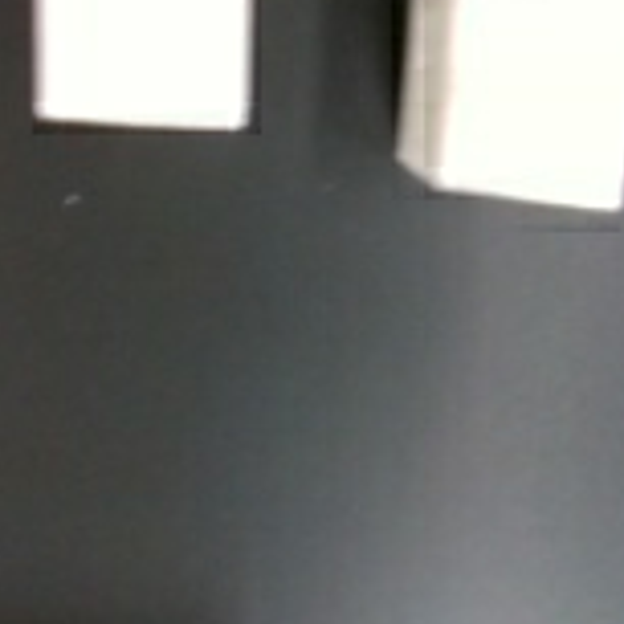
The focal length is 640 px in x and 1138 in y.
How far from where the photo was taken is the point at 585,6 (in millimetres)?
103

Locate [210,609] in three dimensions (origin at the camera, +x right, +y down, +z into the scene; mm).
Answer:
(-23, 38, 143)

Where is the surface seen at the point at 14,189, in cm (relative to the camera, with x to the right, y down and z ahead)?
(-5.9, -1.4, 12.9)

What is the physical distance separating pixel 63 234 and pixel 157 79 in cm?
4.2

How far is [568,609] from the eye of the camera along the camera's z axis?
5.92 inches

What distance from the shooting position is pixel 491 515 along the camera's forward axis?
0.146 metres

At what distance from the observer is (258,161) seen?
5.19 inches

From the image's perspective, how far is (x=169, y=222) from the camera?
13.2cm

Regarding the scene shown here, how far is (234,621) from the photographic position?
14.4cm

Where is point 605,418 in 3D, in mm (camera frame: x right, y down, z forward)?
(66, 13, 145)

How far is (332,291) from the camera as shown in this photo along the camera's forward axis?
0.137 meters

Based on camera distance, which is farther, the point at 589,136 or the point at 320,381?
the point at 320,381

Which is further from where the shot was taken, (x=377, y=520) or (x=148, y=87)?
(x=377, y=520)

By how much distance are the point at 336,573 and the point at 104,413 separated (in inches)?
2.15

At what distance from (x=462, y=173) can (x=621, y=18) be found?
1.09 inches

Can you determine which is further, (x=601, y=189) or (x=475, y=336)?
(x=475, y=336)

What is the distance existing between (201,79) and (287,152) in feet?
0.113

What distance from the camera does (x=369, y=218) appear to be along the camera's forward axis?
13.5 centimetres

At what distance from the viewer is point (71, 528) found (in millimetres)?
138

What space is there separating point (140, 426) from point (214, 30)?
0.058m

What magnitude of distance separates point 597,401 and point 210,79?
96 millimetres
